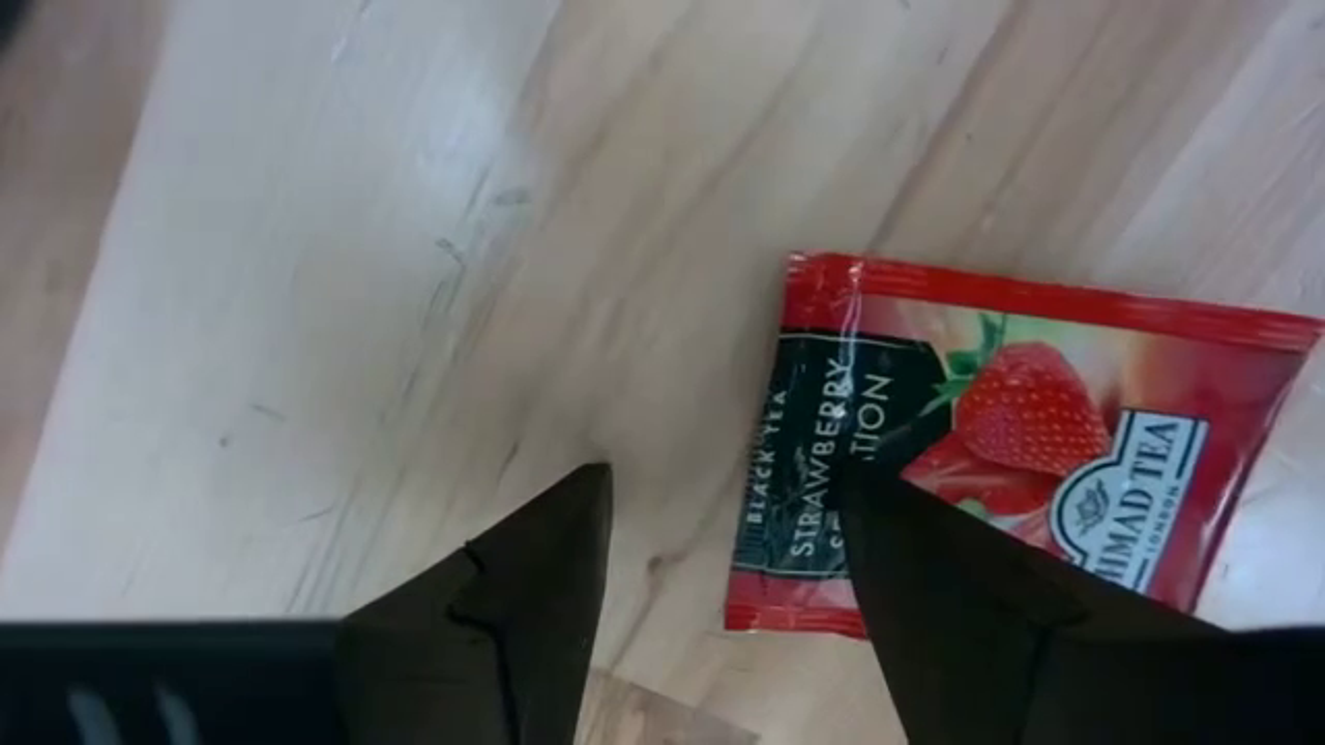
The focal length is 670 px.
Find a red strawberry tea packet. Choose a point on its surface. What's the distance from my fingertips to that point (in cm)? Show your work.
Where the fingertips would meet: at (728, 496), depth ≈ 11.0 cm
Red strawberry tea packet: at (1079, 402), depth ≈ 9.5 cm
Ahead = object depth - fingertip depth = 9.5 - 11.0 = -1.5 cm
Right of the fingertips ≈ 4.9 cm
Down from the fingertips ≈ -1.6 cm
Distance = √(ahead² + right² + down²) = √((-1.5)² + 4.9² + (-1.6)²) = 5.4 cm
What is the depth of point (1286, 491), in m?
0.107
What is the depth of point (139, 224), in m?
0.087
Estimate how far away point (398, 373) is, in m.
0.095
